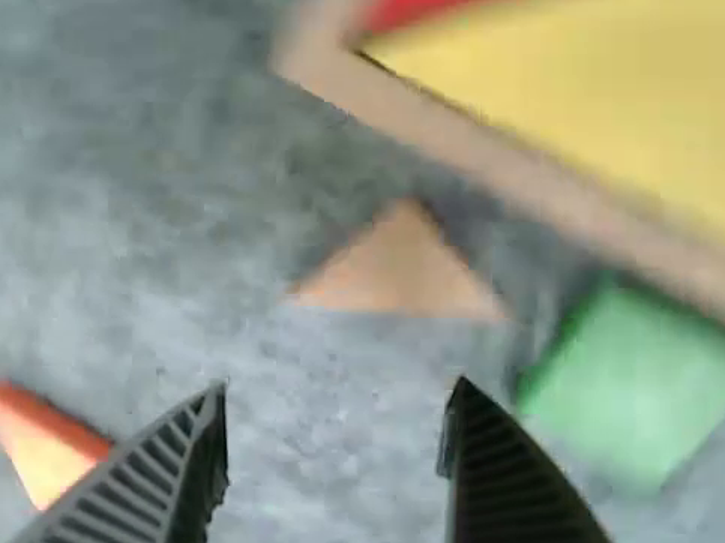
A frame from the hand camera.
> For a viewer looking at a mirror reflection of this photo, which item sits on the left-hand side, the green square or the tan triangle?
the green square
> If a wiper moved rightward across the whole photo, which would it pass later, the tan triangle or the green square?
the green square
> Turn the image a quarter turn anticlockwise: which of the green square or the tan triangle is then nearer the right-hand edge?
the green square
